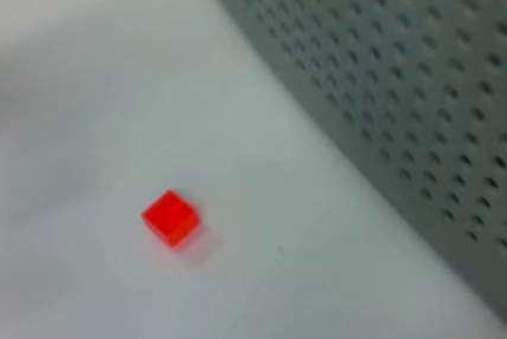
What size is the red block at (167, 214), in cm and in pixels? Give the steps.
Actual size: about 1.8 cm
Endpoints: (155, 202), (188, 234)
Size in the image = sqrt((188 - 155)^2 + (234 - 202)^2) = 46 px
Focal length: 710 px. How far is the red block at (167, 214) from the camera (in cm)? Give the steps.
Depth = focal length * actual size / size in the image = 710 * 1.8 / 46 = 27.8 cm
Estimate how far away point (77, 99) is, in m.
0.322
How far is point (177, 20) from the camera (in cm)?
34.1
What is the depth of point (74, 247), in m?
0.283
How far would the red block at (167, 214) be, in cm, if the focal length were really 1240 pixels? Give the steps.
Depth = focal length * actual size / size in the image = 1240 * 1.8 / 46 = 48.5 cm
